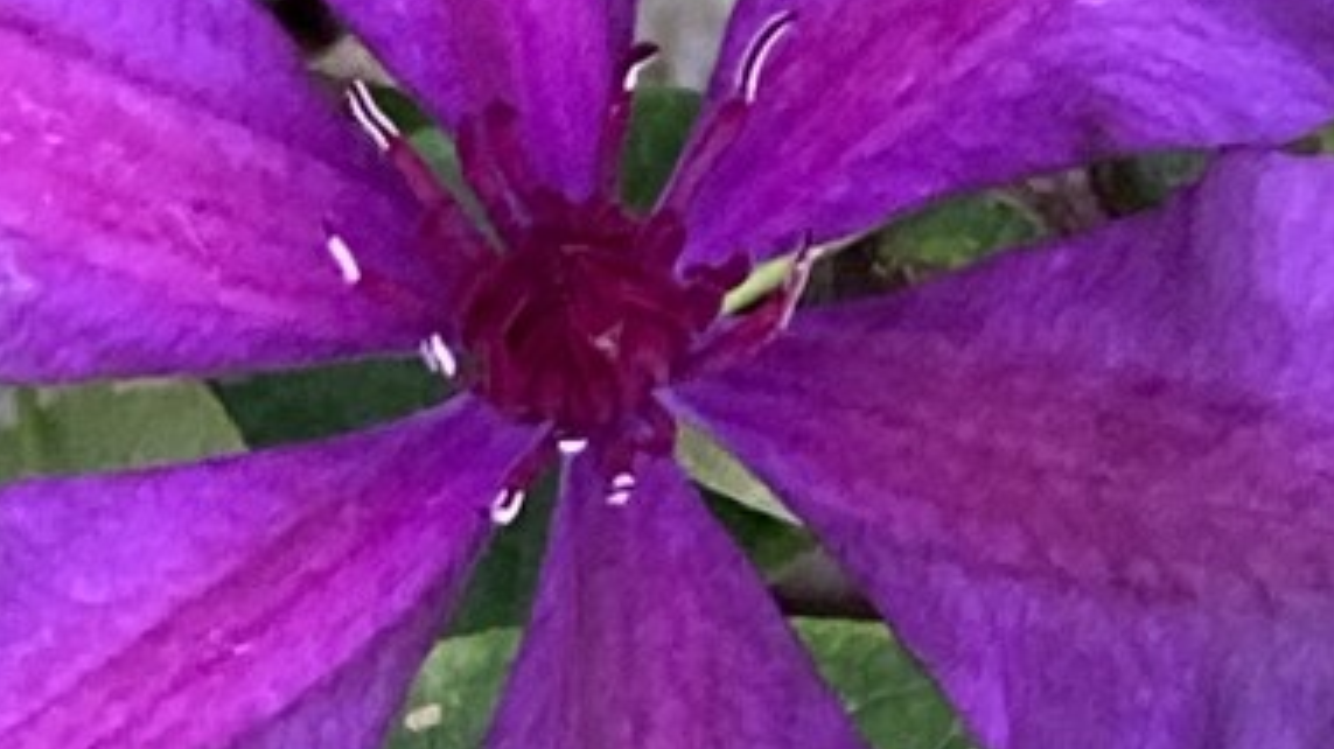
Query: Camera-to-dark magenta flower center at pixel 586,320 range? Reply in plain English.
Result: Estimated at 232 mm.
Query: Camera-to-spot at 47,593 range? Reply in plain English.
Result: It's 218 mm away.
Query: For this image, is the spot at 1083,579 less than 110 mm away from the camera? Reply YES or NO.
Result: NO
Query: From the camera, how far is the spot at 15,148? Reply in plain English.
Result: Around 222 mm.
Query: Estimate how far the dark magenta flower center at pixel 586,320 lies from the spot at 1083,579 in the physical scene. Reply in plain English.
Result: I get 27 mm.
